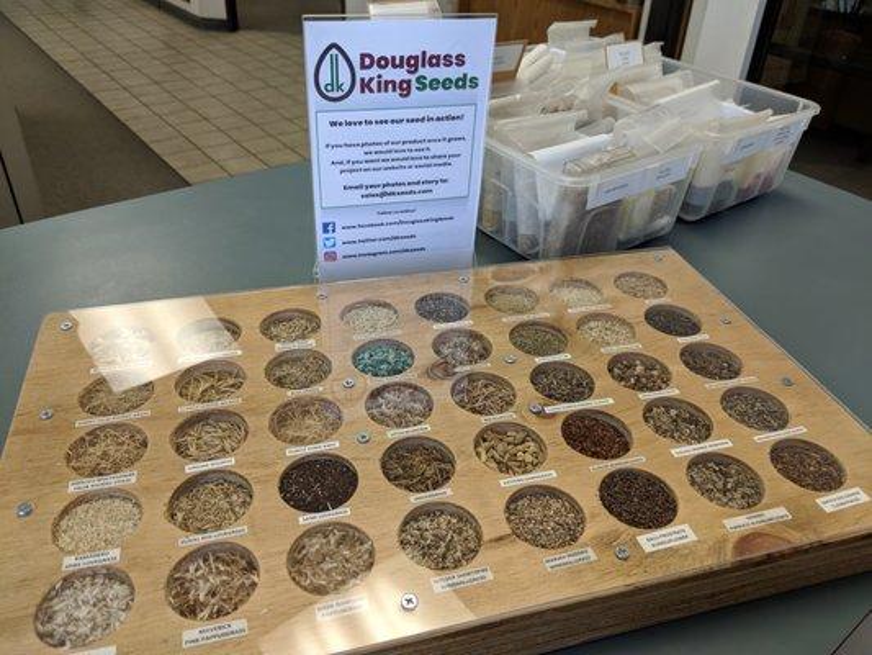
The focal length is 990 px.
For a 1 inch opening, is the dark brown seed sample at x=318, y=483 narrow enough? no
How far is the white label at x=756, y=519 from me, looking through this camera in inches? 25.6 inches
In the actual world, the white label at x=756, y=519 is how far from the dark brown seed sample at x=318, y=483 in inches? 11.5 inches
